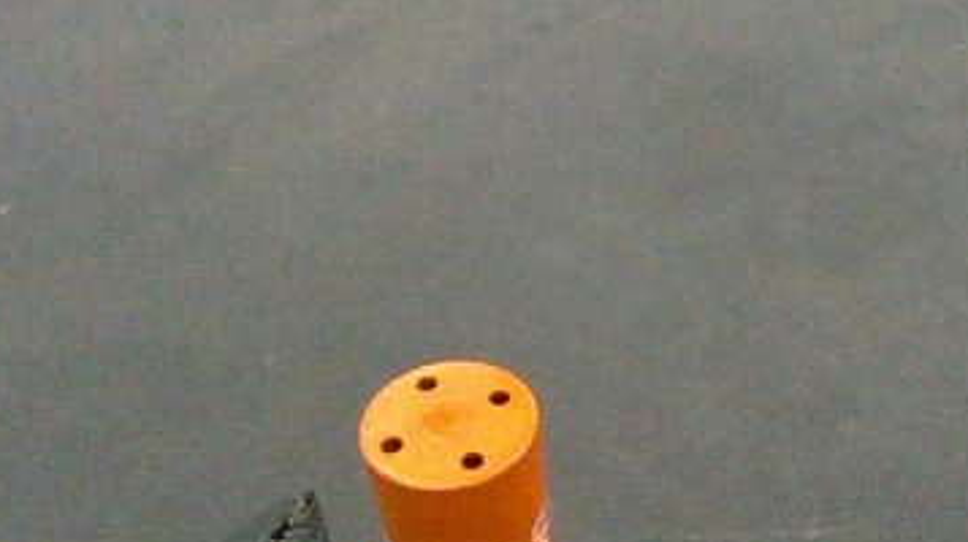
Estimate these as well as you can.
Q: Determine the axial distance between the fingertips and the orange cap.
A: About 0.122 metres.
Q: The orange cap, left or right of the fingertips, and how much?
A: Left: 0.054 metres.
